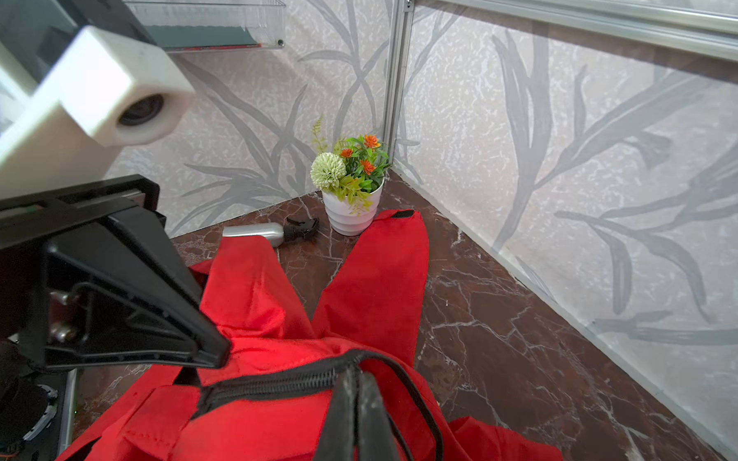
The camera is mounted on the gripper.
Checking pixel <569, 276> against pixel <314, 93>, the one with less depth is pixel <569, 276>.
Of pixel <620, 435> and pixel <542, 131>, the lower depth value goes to pixel <620, 435>.
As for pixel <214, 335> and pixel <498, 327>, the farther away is pixel <498, 327>.
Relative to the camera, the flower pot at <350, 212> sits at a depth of 53.5 cm.
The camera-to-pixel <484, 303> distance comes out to 51.4 cm.
